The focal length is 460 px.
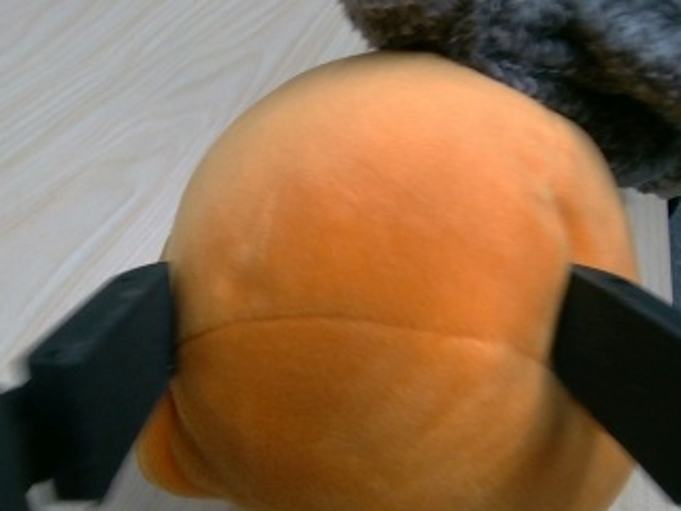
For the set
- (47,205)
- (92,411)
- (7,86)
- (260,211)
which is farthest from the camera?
(7,86)

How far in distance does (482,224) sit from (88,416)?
0.216ft

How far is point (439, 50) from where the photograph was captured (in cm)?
10.9

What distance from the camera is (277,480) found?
8.1 cm

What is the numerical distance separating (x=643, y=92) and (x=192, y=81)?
218mm

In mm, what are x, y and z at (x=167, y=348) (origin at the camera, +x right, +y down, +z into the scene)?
(-32, 17, 85)

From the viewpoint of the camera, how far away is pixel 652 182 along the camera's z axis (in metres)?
0.12

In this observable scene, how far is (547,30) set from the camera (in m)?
0.10

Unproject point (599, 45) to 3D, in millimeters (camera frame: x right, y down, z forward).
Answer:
(54, -44, 99)

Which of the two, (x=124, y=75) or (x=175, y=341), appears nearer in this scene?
(x=175, y=341)

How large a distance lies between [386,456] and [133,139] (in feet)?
0.65

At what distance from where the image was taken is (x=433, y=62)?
0.336ft

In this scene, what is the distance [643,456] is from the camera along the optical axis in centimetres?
7.2

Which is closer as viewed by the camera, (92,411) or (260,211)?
(92,411)

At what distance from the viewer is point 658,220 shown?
0.23m

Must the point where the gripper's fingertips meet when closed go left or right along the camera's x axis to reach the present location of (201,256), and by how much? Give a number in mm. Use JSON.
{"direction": "left", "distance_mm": 31}

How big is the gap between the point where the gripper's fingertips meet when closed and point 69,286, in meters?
0.12

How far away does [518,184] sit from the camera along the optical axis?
0.08 metres

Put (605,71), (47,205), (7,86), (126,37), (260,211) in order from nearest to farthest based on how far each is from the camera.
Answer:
(260,211), (605,71), (47,205), (7,86), (126,37)

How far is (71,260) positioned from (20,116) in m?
0.10

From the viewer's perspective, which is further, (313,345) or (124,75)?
(124,75)

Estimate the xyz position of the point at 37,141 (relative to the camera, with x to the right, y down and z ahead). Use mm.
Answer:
(-142, -53, 209)

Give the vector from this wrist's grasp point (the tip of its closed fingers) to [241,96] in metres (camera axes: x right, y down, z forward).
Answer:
(-0.058, -0.093, 0.134)

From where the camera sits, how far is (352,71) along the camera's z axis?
0.295 feet

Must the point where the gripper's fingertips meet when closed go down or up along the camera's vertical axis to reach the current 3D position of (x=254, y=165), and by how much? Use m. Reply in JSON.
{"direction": "up", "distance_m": 0.024}

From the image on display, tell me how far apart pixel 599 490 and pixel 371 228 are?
0.220 feet
